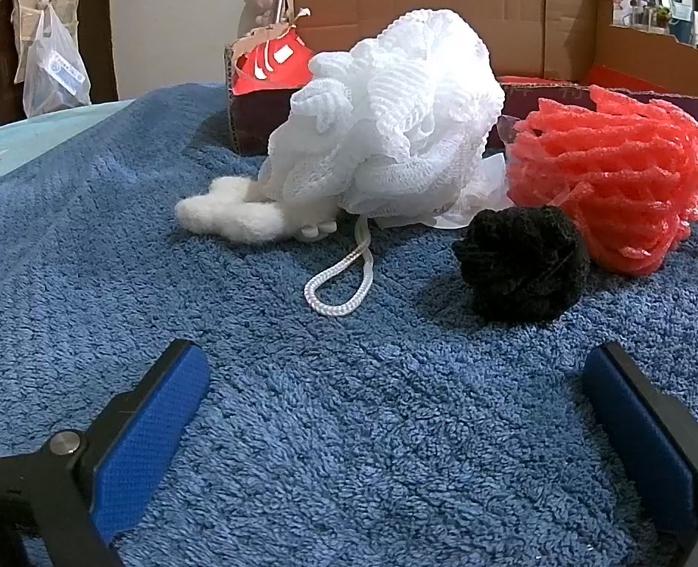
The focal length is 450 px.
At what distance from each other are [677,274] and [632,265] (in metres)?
0.024

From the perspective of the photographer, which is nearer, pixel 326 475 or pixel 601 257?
pixel 326 475

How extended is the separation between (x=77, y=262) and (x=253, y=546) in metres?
0.130

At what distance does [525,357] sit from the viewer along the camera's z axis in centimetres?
11.0

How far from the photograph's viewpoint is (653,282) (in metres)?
0.131

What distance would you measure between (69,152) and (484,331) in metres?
0.327

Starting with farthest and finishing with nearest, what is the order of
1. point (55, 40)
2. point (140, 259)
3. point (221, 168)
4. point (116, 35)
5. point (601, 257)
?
point (116, 35), point (55, 40), point (221, 168), point (140, 259), point (601, 257)

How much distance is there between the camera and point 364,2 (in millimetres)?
406

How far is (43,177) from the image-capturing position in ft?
0.802

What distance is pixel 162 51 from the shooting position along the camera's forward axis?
1318mm

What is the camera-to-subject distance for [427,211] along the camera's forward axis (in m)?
0.160

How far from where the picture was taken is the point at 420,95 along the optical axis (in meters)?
0.130

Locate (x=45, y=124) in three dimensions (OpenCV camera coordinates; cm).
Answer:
(-36.5, -16.9, 42.6)

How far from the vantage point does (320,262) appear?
0.152 metres

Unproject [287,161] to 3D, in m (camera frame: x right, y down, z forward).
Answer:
(-0.021, -0.041, 0.152)

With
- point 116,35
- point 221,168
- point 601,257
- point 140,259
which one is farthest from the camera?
point 116,35

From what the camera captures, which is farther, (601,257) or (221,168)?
(221,168)

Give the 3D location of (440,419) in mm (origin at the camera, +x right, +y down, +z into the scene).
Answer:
(20, 31, 97)

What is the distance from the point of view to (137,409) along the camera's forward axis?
3.21 inches

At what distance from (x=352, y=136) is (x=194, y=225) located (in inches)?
2.71

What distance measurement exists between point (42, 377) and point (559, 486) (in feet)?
0.427

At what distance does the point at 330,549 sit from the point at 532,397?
0.058m
